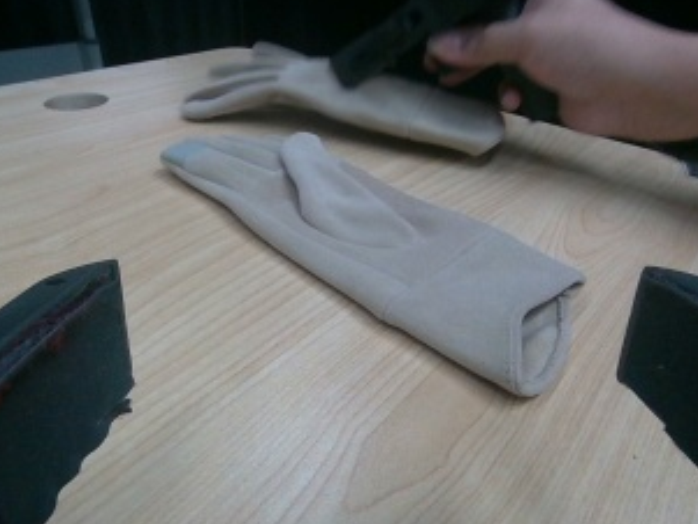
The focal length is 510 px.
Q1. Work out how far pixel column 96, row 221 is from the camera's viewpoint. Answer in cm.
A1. I'd say 25.2 cm.

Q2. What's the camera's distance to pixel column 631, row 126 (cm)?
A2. 29.6 cm.

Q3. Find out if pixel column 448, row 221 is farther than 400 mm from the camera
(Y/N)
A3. N.

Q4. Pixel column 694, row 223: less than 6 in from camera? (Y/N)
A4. N.

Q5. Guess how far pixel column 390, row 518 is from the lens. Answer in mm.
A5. The depth is 135 mm.

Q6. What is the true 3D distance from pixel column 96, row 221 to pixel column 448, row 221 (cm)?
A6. Best guess: 18.2 cm.

